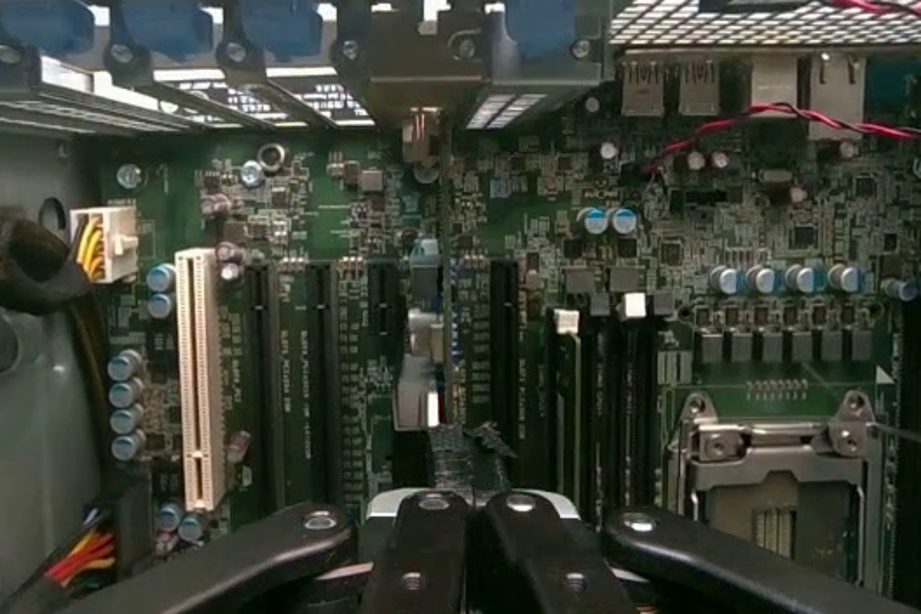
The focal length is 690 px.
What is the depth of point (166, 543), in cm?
23.1
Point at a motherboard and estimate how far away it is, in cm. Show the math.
Position in the image: (634, 321)
Opposite edges: (110, 304), (901, 343)
Span in the image = √((901 - 110)² + (343 - 304)²) = 792 px
Physical span ≈ 27.4 cm
Distance from the camera = focal length · physical span / span in the image = 690 · 27.4 / 792 = 23.9 cm
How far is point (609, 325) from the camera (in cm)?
22.6
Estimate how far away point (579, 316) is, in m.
0.220
